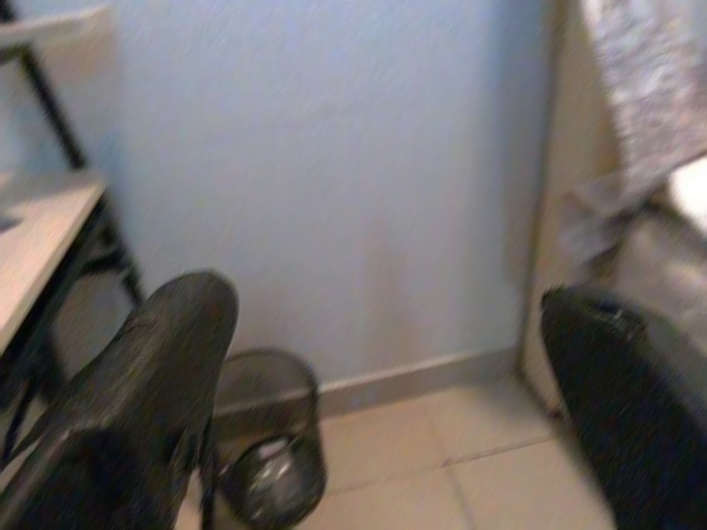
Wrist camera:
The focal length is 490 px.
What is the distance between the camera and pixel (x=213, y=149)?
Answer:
The depth is 0.691 m.
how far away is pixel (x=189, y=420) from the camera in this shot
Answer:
The camera is 0.075 m from pixel (x=189, y=420).
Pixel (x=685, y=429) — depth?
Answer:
It's about 0.062 m away.
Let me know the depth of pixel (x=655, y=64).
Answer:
Around 0.544 m.
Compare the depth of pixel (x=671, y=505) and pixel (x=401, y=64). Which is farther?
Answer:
The more distant is pixel (x=401, y=64).
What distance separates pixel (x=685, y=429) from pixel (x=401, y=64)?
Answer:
~0.691 m
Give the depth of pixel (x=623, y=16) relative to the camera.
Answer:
I'd estimate 0.523 m.
